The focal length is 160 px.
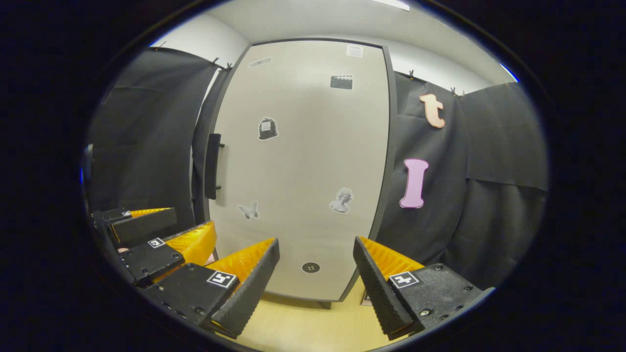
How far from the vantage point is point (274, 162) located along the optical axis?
309 mm

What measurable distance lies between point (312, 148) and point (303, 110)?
9.2 centimetres

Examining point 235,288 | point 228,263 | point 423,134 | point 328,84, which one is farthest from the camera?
point 423,134

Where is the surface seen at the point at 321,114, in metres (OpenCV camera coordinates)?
(0.013, -0.147, 0.288)

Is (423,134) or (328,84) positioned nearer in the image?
(328,84)

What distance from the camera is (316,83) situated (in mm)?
280

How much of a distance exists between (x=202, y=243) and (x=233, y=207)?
0.816 feet

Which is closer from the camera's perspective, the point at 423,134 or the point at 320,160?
the point at 320,160

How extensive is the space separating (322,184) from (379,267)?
0.739ft

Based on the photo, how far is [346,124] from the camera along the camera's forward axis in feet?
0.933

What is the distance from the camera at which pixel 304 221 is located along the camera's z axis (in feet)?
1.040

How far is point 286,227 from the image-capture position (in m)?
0.324

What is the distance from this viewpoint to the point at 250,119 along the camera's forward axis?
30.4 cm

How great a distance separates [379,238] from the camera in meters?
0.765

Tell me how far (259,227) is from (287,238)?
0.069 m

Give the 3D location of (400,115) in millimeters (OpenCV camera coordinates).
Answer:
(485, -414, 724)

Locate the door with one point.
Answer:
(303,161)

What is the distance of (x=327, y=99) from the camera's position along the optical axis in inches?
11.12

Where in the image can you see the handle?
[212, 165]
